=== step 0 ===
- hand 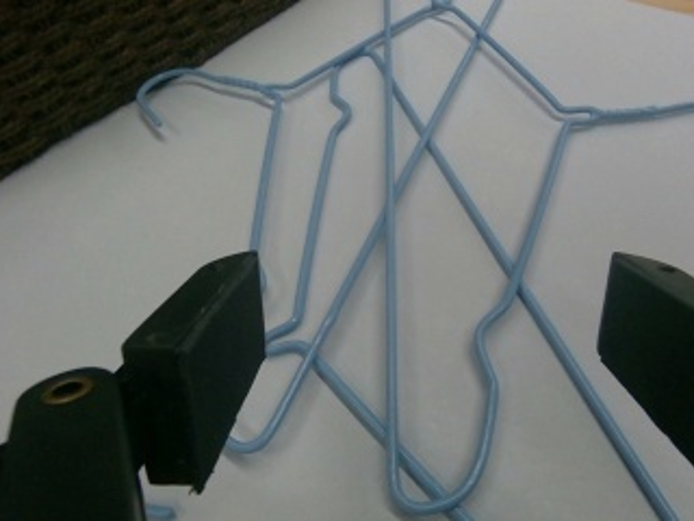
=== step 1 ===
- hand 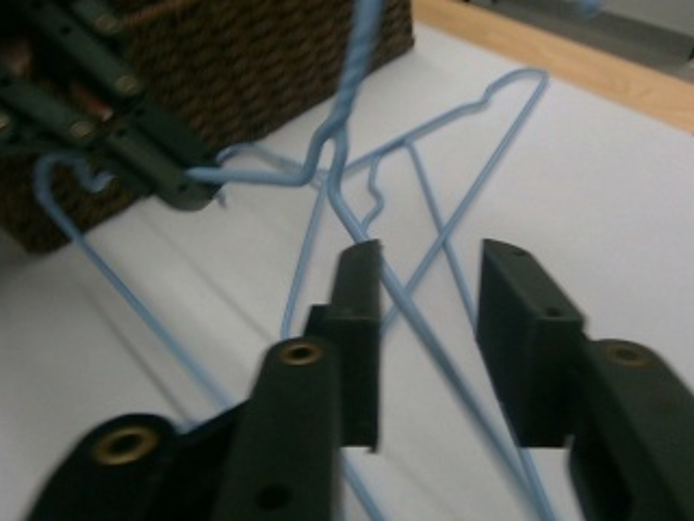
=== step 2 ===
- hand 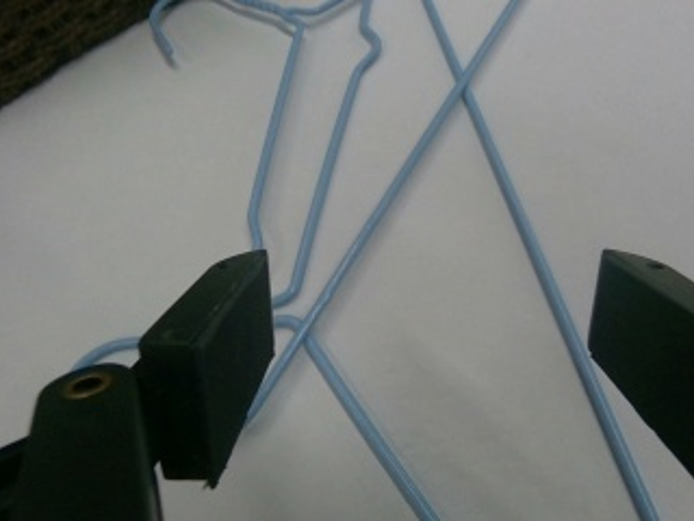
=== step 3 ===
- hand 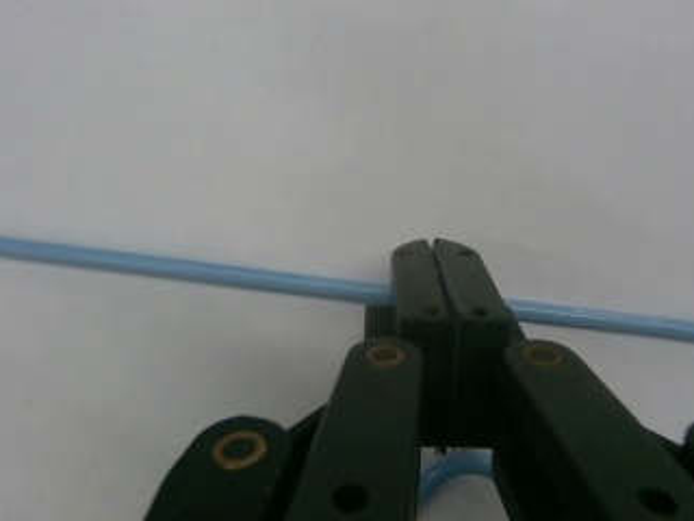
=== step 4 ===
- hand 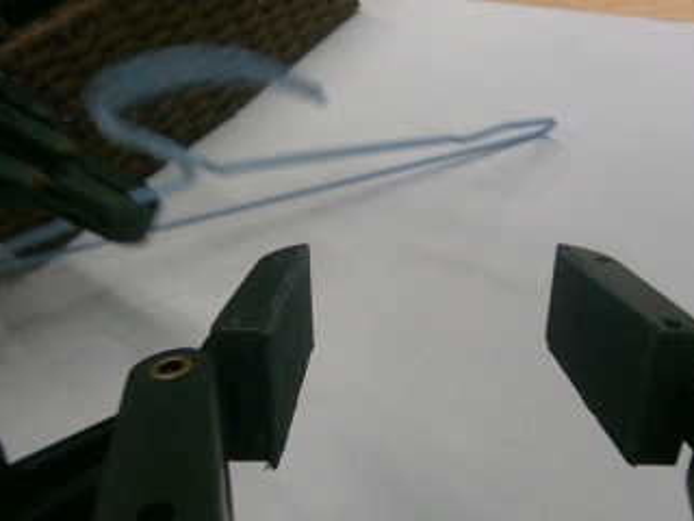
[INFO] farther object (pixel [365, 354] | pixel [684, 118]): pixel [684, 118]
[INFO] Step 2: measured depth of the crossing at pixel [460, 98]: 227mm
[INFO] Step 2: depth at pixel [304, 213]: 213mm
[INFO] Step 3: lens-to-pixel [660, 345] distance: 101mm
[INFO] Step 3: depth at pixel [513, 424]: 63mm
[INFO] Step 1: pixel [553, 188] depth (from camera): 323mm
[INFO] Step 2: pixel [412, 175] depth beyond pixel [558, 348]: 47mm
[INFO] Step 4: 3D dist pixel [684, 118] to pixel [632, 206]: 85mm
